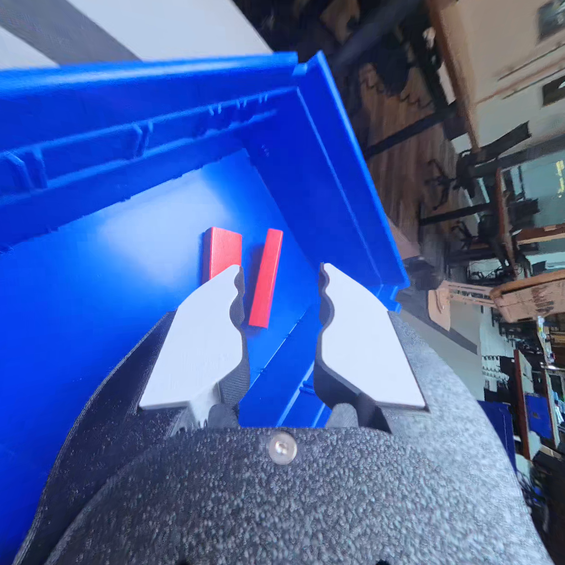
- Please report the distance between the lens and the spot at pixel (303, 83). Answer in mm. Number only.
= 184
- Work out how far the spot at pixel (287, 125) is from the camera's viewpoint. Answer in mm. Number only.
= 209
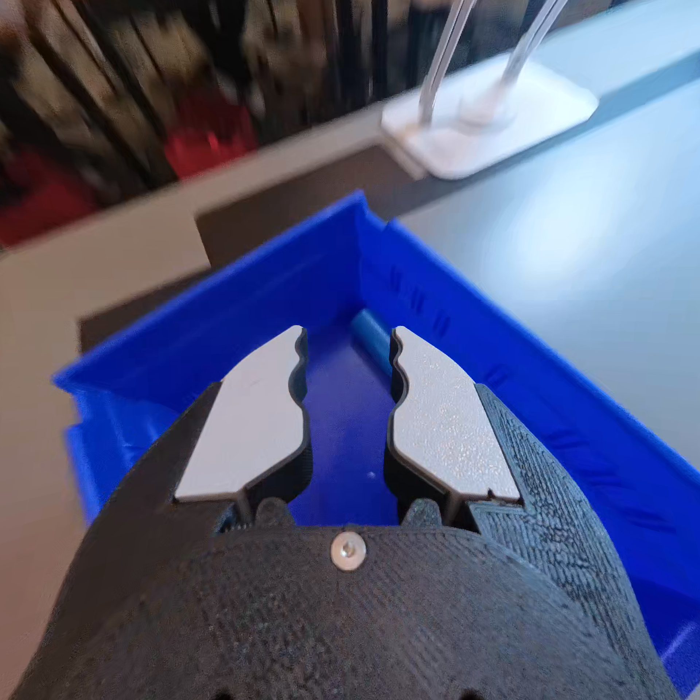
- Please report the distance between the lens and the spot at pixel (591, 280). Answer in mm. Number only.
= 267
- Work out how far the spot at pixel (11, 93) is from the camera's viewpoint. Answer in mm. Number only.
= 1084
